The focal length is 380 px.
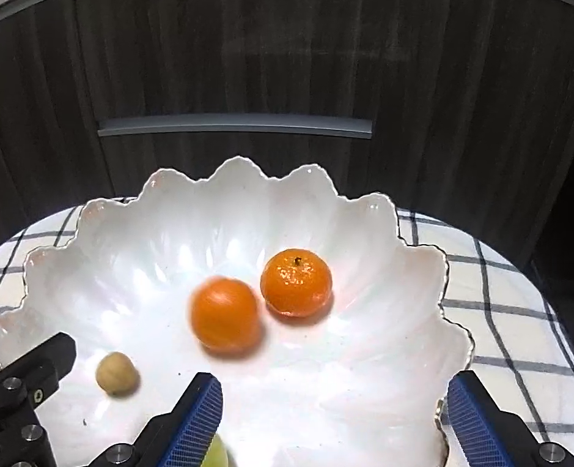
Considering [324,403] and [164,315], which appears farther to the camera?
[164,315]

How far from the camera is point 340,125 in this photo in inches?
26.77

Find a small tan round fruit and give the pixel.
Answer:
(116, 373)

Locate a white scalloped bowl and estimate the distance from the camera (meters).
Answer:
(390, 375), 0.201 meters

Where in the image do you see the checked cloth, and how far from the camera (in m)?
(512,295), 0.271 m

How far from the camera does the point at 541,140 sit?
60.1 cm

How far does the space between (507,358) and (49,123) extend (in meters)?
0.973

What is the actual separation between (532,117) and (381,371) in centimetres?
62.8

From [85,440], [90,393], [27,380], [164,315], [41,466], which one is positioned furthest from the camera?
[164,315]

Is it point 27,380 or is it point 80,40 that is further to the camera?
point 80,40

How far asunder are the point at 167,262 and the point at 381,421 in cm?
19.9

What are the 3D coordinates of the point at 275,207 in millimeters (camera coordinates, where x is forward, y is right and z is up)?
(300, -9, 21)

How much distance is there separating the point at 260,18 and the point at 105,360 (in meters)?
0.580

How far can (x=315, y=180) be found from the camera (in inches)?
11.22

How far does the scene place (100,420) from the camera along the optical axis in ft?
0.647

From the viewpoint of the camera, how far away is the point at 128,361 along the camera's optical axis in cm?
21.8

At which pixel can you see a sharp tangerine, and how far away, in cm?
(296, 283), 23.8 cm

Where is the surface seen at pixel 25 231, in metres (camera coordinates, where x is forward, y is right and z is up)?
(0.370, -0.312, 0.013)

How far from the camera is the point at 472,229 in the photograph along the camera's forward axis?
0.765 meters

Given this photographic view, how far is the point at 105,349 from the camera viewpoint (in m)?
0.240

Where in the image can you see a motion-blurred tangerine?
(225,314)

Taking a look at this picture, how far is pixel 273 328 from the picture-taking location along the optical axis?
0.251 m
